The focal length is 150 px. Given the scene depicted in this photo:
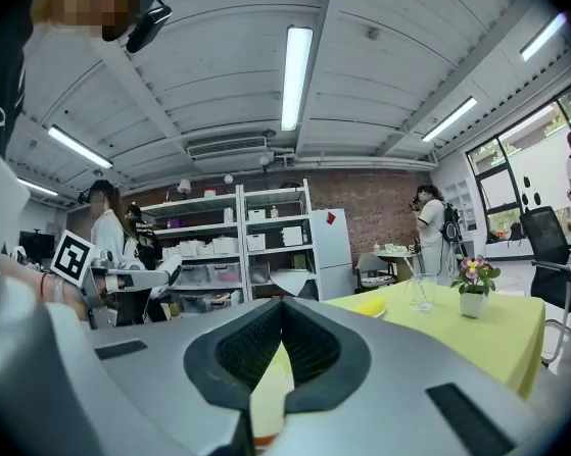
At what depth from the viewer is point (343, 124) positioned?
2.235 metres

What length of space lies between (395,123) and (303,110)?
186.6 cm

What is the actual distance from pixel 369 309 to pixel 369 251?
2.937 m

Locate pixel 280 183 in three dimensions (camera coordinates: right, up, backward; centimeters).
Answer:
(-9.8, 87.9, -292.1)

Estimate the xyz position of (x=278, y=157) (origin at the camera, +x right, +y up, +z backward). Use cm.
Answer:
(-12.1, 122.3, -250.8)

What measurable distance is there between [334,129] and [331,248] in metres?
2.048

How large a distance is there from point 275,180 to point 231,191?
2.891ft

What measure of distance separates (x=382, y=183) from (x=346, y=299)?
341.9 cm

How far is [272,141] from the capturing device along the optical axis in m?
2.530

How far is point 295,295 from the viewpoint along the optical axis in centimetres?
196.5

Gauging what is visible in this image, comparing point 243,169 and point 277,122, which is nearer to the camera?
point 277,122

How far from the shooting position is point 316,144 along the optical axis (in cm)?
273.9

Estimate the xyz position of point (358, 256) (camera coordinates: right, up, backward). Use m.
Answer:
(1.448, -0.579, -2.905)

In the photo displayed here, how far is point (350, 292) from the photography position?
85.91 inches

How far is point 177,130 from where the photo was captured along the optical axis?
5.832ft

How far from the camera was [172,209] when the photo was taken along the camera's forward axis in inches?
87.66

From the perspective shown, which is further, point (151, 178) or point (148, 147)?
point (151, 178)

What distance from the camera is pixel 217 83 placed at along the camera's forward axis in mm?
1268

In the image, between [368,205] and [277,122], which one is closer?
[277,122]

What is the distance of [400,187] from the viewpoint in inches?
122.79

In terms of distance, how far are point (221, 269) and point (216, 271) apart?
0.260 ft
